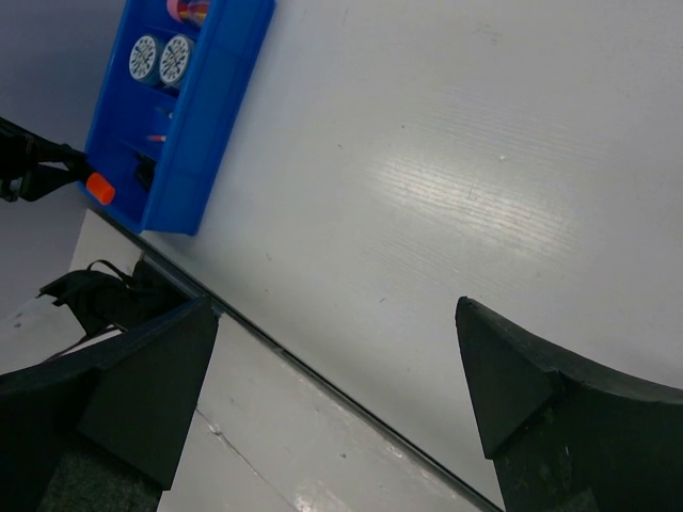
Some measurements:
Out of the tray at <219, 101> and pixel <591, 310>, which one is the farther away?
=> the tray at <219, 101>
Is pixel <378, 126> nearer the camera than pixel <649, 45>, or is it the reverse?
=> pixel <649, 45>
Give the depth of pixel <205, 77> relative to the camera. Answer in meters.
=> 0.504 metres
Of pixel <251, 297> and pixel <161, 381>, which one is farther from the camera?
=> pixel <251, 297>
